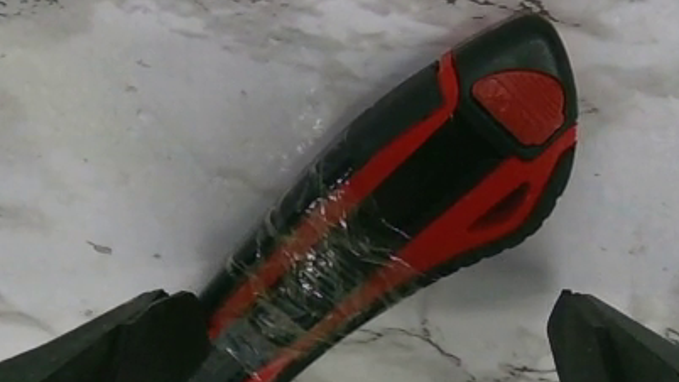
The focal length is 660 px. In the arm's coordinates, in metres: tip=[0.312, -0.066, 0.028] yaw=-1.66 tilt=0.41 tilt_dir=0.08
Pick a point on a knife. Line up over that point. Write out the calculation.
Knife: pixel (409, 208)
Going straight down, the gripper lands at: (367, 308)
Offset right in the picture ≈ 0.010 m
Offset up in the picture ≈ 0.027 m
Picture right, in the arm's axes = (cos(yaw), sin(yaw)) = (cos(-1.66), sin(-1.66)) = (-0.089, -0.996)
Picture up, in the arm's axes = (-sin(yaw), cos(yaw)) = (0.996, -0.089)
Move = offset right × picture right + offset up × picture up = 0.010 × (-0.089, -0.996) + 0.027 × (0.996, -0.089) = (0.026, -0.012) m
Target = tip + move = (0.312, -0.066) + (0.026, -0.012) = (0.338, -0.078) m
Length of the move = √(0.026² + (-0.012)²) = 0.029 m
Already lined up (within 0.02 m)? 0.029 ≥ 0.02, so no
